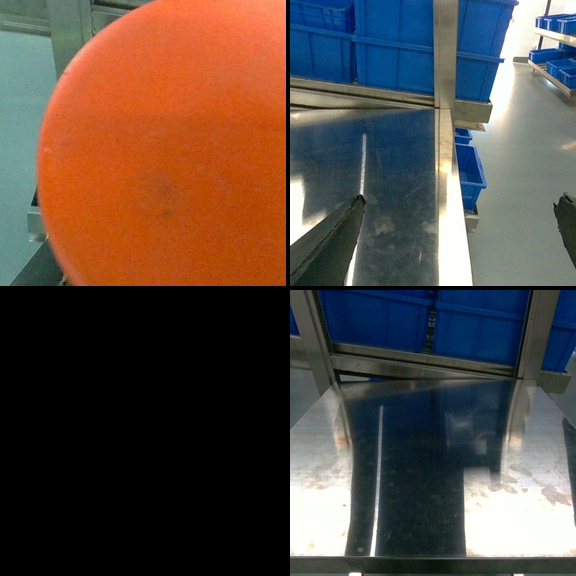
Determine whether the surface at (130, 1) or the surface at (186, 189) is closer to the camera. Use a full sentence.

Between the surface at (130, 1) and the surface at (186, 189), the one that comes first in depth is the surface at (186, 189).

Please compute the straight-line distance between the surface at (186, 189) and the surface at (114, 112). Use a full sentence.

The vector from the surface at (186, 189) to the surface at (114, 112) has a length of 1.7cm.

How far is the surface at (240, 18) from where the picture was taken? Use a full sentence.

From where the picture was taken, the surface at (240, 18) is about 7.3cm away.

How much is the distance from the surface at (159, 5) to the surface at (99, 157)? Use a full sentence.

The surface at (159, 5) and the surface at (99, 157) sit about 3.4cm from each other.

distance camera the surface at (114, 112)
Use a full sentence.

The z-distance from the camera to the surface at (114, 112) is 6.6cm.

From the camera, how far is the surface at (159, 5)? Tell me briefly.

The camera is separated from the surface at (159, 5) by 7.8cm.

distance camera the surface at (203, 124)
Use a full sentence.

From where the picture was taken, the surface at (203, 124) is about 6.4cm away.

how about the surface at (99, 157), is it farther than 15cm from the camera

no

